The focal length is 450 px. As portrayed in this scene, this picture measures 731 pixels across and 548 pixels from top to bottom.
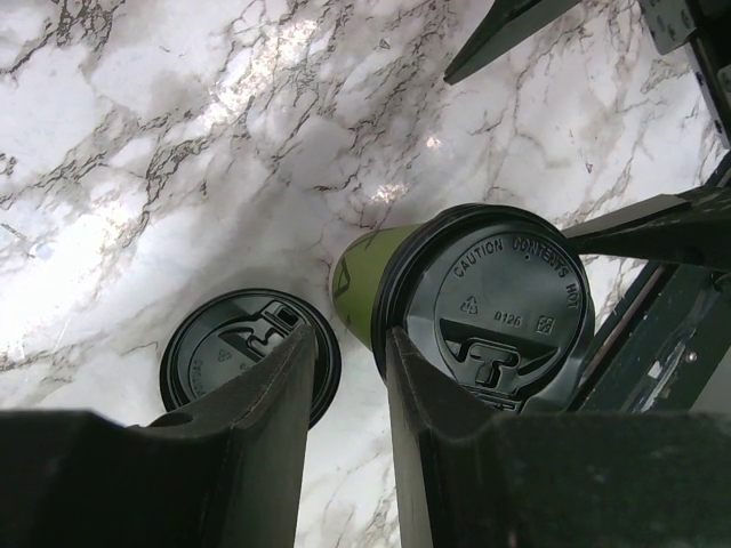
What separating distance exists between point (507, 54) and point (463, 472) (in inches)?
12.20

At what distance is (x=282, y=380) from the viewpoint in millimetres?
97

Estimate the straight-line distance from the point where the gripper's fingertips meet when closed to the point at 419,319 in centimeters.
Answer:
2.4

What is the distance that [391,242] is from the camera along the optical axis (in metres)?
0.196

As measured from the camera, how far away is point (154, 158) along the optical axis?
21.8 centimetres

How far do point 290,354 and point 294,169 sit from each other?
0.156 meters

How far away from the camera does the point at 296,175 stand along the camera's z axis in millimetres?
248

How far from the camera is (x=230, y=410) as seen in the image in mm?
80

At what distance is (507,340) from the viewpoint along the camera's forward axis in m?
0.166

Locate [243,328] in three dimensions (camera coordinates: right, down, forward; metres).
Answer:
(-0.067, 0.026, 0.239)

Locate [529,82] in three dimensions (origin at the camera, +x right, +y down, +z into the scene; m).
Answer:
(0.110, -0.134, 0.303)

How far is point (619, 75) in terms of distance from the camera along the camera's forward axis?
0.337 meters

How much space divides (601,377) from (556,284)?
0.261m

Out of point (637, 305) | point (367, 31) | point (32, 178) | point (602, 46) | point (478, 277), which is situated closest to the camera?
point (478, 277)

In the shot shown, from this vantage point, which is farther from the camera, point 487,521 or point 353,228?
point 353,228

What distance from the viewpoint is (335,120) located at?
25.2 centimetres

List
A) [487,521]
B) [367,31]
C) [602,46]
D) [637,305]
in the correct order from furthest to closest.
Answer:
[637,305], [602,46], [367,31], [487,521]

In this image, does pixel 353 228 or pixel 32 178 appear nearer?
pixel 32 178

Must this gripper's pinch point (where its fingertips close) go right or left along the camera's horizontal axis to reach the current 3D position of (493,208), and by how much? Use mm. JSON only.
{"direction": "right", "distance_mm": 52}

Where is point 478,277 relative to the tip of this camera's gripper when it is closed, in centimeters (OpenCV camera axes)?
(4.5, -1.9, 0.8)

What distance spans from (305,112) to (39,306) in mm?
163

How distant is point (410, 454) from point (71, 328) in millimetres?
205

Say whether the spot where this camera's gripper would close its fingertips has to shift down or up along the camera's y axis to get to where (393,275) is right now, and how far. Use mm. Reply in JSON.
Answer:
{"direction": "up", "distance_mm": 20}

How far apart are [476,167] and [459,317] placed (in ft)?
0.549

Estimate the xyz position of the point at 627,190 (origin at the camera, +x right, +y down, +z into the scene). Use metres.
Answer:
(0.209, -0.072, 0.357)

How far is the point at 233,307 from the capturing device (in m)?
0.235

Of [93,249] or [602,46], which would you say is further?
[602,46]
